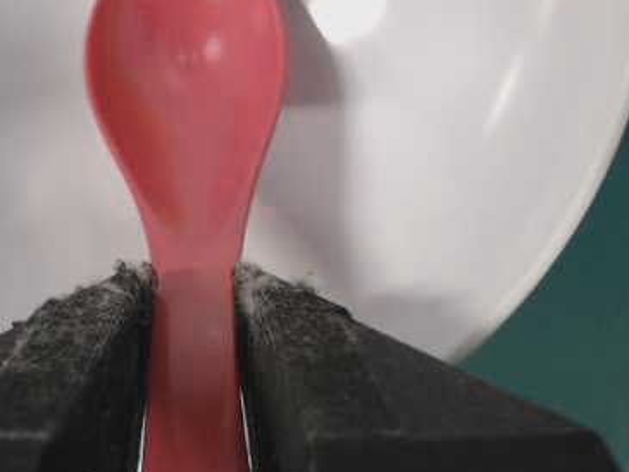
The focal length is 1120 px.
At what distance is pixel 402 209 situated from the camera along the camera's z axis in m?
0.211

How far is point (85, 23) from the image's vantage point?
0.224 m

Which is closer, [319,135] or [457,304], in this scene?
[457,304]

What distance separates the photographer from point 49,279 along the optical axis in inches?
8.36

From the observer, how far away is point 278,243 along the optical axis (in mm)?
221

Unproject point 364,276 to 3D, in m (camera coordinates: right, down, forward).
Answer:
(0.009, 0.007, 0.207)

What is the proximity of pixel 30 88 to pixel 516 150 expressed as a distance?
0.097m

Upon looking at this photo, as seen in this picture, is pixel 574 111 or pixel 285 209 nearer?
pixel 574 111

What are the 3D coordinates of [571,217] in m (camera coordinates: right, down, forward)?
(0.039, -0.003, 0.175)

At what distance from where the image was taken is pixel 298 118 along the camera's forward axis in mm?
227

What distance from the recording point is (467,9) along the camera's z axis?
0.684 ft

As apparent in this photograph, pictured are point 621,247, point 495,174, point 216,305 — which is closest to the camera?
point 216,305

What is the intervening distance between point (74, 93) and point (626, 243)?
117 mm

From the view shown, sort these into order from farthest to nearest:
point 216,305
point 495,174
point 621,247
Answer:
point 621,247 → point 495,174 → point 216,305

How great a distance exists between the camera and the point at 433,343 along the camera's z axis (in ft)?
0.595

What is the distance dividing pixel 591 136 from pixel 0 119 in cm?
11.4

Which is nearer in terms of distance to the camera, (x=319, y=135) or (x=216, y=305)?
(x=216, y=305)

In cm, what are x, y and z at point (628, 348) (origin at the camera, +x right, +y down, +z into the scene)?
(6.4, 2.3, 23.7)

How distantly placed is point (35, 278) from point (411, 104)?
0.079 metres

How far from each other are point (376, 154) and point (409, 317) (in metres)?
0.042

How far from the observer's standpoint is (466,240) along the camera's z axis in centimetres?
19.3

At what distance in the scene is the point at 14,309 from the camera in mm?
204
